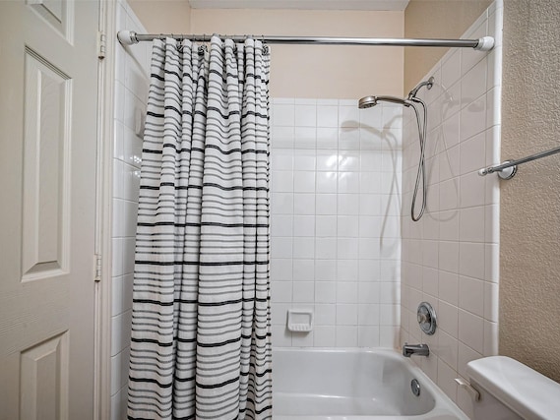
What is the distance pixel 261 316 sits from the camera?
1022 mm

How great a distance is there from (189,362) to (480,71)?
147cm

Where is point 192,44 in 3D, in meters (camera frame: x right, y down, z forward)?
(-0.33, -0.62, 1.04)

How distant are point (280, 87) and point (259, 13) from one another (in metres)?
0.49

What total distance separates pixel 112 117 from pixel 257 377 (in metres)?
1.07

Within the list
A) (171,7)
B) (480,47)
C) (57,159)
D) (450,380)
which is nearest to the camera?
(57,159)

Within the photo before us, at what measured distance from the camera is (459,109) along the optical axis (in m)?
1.12

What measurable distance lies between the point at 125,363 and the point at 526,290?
142cm

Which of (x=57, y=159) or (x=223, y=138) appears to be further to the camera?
(x=223, y=138)

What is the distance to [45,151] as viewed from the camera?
0.77 meters

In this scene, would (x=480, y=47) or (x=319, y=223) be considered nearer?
(x=480, y=47)

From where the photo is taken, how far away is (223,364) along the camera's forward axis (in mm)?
947

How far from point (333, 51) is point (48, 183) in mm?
1664

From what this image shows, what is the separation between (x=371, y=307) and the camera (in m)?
1.68

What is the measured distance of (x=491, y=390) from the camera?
661mm

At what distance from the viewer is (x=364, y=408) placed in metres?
1.56

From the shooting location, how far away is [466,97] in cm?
108

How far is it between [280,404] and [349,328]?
59cm

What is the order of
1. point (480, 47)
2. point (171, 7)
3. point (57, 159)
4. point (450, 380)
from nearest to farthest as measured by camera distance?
point (57, 159), point (480, 47), point (450, 380), point (171, 7)

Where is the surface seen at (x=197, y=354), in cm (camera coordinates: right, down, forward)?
(-28, 49, 95)

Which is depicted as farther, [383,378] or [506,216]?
[383,378]

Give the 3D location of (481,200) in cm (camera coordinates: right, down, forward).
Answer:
(71, -4, 98)

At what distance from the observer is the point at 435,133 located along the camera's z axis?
131 centimetres
